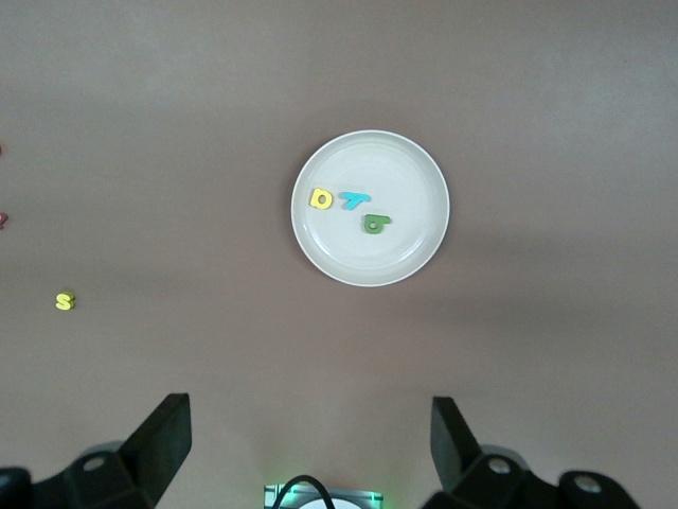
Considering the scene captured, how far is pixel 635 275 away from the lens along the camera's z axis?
55.8 cm

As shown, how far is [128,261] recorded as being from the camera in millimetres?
564

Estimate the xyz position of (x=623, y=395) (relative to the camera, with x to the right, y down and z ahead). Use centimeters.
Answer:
(42.4, 20.9, 61.1)

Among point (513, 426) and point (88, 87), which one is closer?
point (88, 87)

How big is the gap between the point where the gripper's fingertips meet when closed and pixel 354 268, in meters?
0.39

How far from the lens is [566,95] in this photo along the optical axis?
494mm

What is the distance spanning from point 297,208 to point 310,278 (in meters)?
0.10

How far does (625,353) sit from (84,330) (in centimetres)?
79.2

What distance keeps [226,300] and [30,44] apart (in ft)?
1.28

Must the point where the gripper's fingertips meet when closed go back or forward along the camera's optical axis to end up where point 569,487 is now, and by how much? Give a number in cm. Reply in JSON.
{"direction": "back", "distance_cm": 6.8}

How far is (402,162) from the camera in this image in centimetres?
51.2

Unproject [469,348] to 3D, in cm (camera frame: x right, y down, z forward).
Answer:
(18.6, 13.4, 59.4)

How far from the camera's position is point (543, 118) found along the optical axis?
1.646 feet

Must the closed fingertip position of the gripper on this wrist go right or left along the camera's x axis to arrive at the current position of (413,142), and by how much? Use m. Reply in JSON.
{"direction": "right", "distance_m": 0.097}

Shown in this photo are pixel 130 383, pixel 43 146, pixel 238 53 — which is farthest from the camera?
pixel 130 383

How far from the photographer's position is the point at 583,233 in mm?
542

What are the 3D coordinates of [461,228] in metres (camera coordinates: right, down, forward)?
(0.159, -0.037, 0.543)

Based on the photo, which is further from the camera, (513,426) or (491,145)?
(513,426)

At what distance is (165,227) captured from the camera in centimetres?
54.9

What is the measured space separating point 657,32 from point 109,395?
0.88 metres

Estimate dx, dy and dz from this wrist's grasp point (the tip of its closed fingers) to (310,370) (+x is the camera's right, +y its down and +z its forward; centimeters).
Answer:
(-3.5, 11.0, 44.5)

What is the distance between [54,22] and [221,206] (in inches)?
11.16

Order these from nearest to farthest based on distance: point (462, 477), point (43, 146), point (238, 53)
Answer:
point (462, 477)
point (238, 53)
point (43, 146)

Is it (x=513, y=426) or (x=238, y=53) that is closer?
(x=238, y=53)

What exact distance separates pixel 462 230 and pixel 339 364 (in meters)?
0.26

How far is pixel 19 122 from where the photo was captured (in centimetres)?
51.3

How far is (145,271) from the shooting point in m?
0.57
